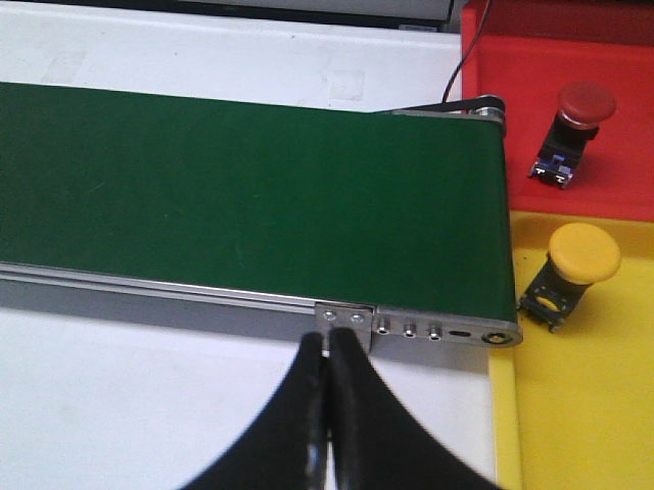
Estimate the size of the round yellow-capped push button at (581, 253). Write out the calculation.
True size ≈ 3.7 cm
Edges: (550, 253), (619, 253)
Apparent size = 619 - 550 = 69 px
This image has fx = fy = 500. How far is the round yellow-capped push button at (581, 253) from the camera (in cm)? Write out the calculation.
Distance = focal length · true size / apparent size = 500 · 3.7 / 69 = 26.8 cm
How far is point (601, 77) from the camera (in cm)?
47.3
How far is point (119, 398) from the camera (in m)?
0.327
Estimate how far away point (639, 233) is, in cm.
35.3
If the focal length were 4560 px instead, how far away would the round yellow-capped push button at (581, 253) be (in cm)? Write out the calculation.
Distance = focal length · true size / apparent size = 4560 · 3.7 / 69 = 244.5 cm
